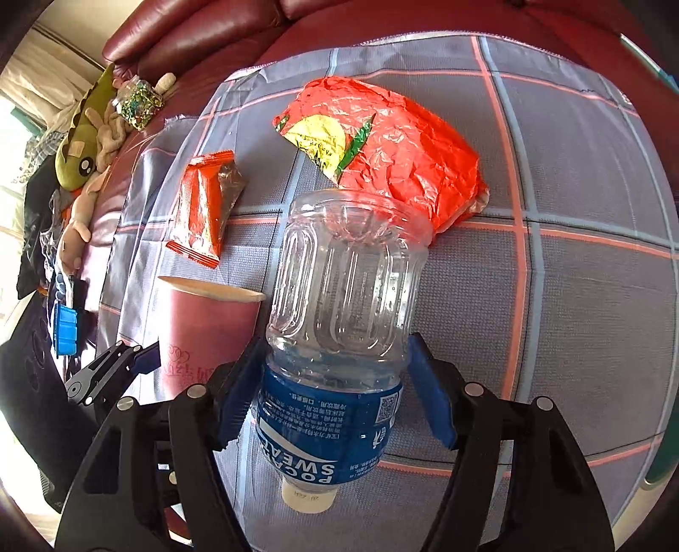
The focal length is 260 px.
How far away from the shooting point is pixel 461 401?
0.069 m

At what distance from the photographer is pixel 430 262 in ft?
0.471

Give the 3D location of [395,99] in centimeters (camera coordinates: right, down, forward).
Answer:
(4.1, -12.0, 14.7)

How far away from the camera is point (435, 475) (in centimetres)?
11.0

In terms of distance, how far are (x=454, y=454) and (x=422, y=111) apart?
0.685 ft

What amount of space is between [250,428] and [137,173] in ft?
1.612

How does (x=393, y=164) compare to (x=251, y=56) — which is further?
(x=251, y=56)

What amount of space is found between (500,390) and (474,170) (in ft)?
0.401

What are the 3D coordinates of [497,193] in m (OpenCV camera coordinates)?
(0.102, -0.050, 0.136)

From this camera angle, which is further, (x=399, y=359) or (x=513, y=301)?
(x=513, y=301)

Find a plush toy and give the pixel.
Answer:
(85, 140)

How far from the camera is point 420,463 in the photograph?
0.115 m

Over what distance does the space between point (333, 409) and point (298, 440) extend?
20mm

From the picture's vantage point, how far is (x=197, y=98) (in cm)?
41.7

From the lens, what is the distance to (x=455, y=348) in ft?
0.416

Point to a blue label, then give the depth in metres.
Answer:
(325, 428), 0.080 metres

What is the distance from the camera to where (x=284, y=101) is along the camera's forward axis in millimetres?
232

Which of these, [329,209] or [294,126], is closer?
[329,209]

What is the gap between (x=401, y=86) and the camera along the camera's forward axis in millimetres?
183
